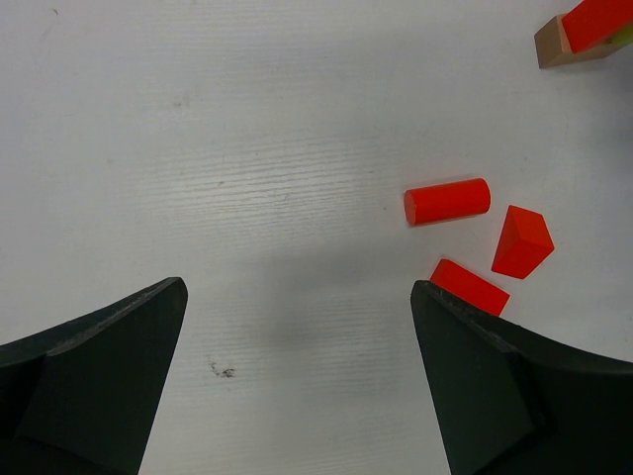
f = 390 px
Which way should the wrist camera pan, right or left, to push the red cylinder located at x=456, y=200 out of the image soonest?
Left
To centre the red cylinder located at x=456, y=200 by trimming the frame, which side should I trim, right or left?
Left
Seen from the wrist camera, should the robot steer its gripper right or left to approach the red wooden block located at x=526, y=244?
Right
Of the two upright gridlines in a rule-of-thirds overlay, which one, right or left, is closer to the red wooden block located at x=526, y=244?
Right
